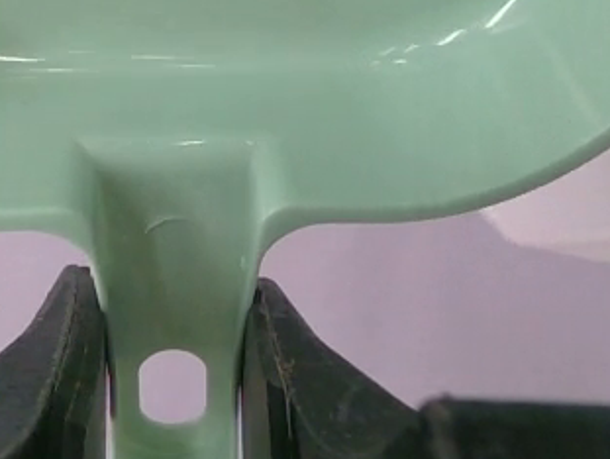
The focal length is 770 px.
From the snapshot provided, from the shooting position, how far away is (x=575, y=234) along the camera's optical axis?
10.95 inches

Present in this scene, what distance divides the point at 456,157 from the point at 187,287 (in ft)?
0.148

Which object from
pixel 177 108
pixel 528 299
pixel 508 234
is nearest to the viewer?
pixel 177 108

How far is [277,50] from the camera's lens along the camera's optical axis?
0.123 meters

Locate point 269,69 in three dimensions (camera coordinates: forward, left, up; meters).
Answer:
(0.124, 0.006, 0.026)

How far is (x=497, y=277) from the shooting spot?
387 mm

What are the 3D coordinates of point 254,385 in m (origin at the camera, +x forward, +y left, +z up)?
(0.120, 0.008, -0.024)

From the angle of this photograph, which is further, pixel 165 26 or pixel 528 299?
pixel 528 299

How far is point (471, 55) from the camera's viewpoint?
124 millimetres

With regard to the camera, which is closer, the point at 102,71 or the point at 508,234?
the point at 102,71

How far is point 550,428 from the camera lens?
0.120 ft

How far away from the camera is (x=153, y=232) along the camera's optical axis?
116mm

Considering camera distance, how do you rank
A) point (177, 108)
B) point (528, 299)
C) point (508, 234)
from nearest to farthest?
point (177, 108) → point (508, 234) → point (528, 299)

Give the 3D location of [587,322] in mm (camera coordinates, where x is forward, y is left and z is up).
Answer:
(429, -146, -48)

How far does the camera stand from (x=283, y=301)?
12.6 centimetres

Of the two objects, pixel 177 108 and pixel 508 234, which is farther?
pixel 508 234

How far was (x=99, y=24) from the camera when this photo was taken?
0.381 ft

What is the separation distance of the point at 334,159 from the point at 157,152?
1.02 inches

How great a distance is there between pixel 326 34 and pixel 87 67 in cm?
3.9

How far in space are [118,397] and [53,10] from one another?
0.208ft

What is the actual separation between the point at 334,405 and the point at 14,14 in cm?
7.6

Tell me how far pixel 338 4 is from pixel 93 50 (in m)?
0.039

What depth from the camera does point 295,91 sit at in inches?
4.81
